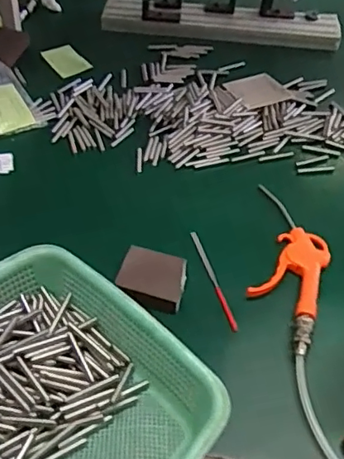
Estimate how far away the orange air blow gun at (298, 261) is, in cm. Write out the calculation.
Endpoints: (259, 184), (304, 354)
Real span: about 22.6 cm
Span in the image = sqrt((304 - 259)^2 + (354 - 184)^2) = 176 px
Focal length: about 550 px
Distance from the camera = focal length * real span / span in the image = 550 * 22.6 / 176 = 70.6 cm
